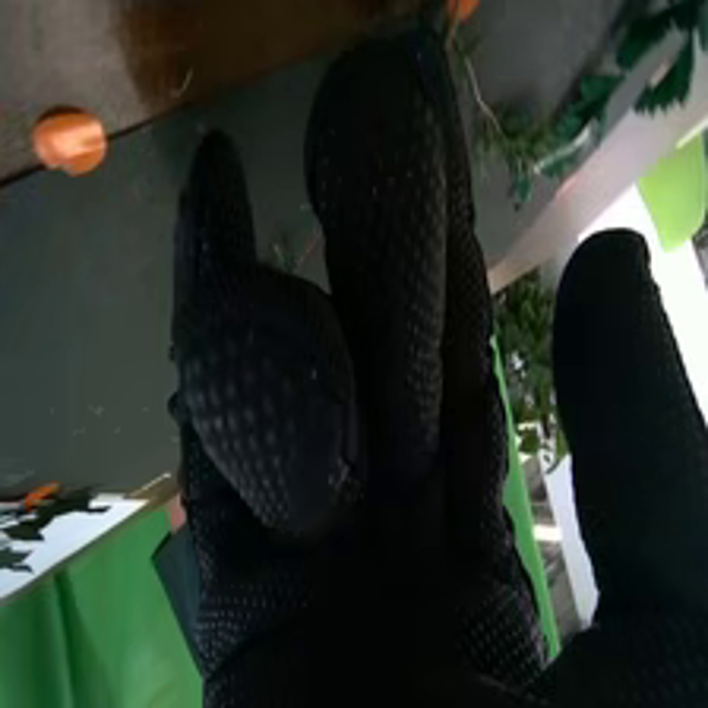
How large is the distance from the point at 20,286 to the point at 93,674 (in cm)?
140.3

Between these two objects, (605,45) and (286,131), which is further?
(605,45)

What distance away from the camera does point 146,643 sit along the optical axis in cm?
118.8

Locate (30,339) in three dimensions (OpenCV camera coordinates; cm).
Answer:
(-11.0, -0.2, 11.9)

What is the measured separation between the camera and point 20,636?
107.9 centimetres

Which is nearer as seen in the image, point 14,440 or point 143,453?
point 14,440

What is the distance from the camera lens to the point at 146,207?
103 mm

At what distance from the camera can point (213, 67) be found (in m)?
0.083

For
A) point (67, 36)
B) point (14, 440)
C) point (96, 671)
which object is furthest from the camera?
point (96, 671)

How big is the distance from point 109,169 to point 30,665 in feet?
4.807

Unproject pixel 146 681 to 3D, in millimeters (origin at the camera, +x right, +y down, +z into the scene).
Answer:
(-697, 614, 1171)

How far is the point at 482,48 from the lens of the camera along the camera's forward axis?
0.126m

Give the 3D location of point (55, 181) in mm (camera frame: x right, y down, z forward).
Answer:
(-72, -23, 84)

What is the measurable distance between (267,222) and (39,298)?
0.071 m

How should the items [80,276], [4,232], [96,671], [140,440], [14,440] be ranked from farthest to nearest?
[96,671]
[140,440]
[14,440]
[80,276]
[4,232]

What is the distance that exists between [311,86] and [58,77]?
0.057 m

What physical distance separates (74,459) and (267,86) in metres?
0.198

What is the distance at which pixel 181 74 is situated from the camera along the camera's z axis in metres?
0.081

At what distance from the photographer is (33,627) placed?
43.01 inches

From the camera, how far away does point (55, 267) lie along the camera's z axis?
10.2 centimetres

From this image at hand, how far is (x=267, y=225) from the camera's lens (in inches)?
5.30

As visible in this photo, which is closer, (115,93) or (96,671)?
(115,93)

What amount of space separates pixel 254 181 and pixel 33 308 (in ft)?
0.233
